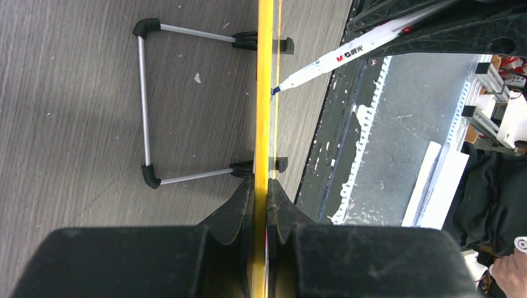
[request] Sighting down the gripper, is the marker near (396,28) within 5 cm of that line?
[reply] No.
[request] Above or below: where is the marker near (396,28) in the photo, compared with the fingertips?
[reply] Above.
